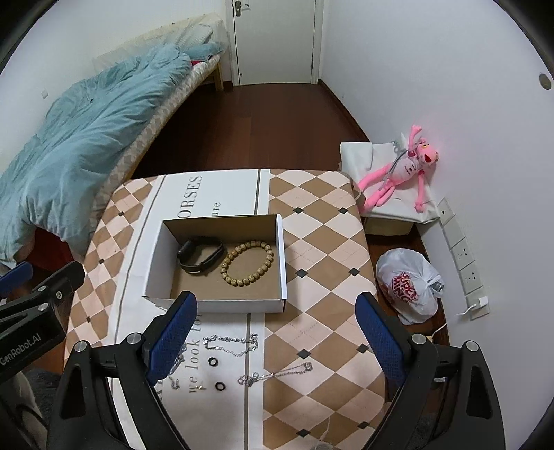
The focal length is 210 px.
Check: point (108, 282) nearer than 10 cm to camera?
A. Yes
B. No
B
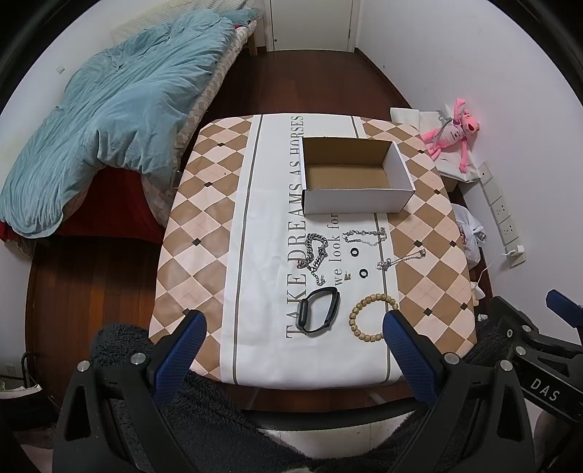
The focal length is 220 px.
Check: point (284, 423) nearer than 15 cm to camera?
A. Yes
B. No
B
